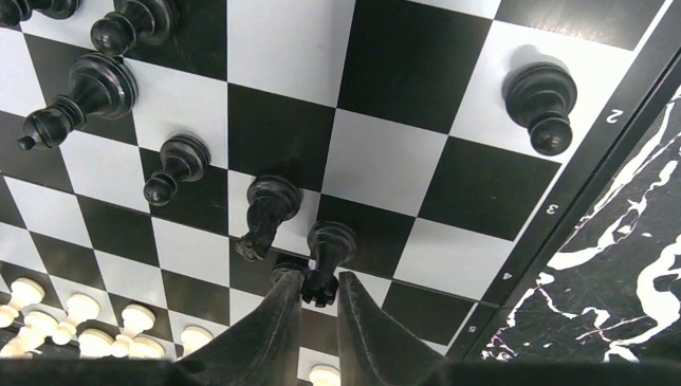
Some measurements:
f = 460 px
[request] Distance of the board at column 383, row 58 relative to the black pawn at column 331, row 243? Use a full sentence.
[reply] The estimated distance from the board at column 383, row 58 to the black pawn at column 331, row 243 is 2.6in.
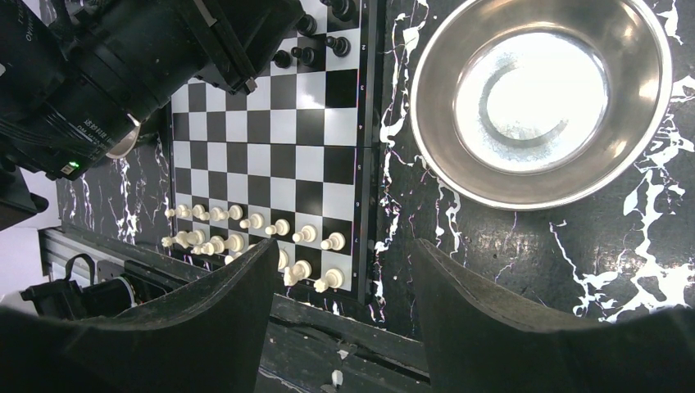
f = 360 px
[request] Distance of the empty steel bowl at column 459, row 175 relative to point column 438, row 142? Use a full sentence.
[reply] The estimated distance from the empty steel bowl at column 459, row 175 to point column 438, row 142 is 1.1in.
